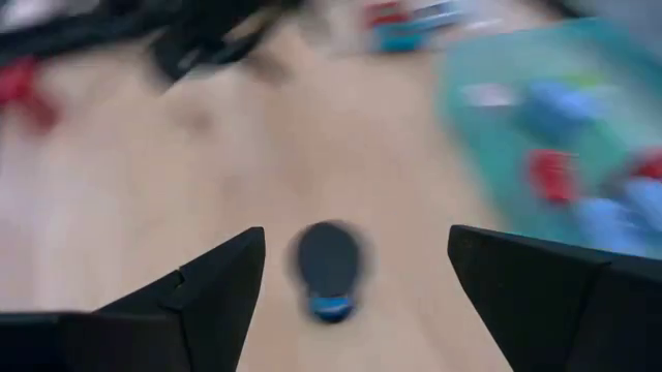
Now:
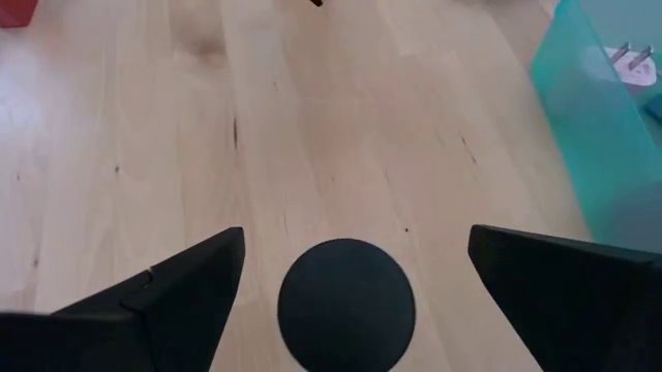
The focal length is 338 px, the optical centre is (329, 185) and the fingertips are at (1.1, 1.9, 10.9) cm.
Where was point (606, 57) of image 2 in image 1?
[477, 94]
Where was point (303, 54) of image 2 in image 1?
[269, 121]
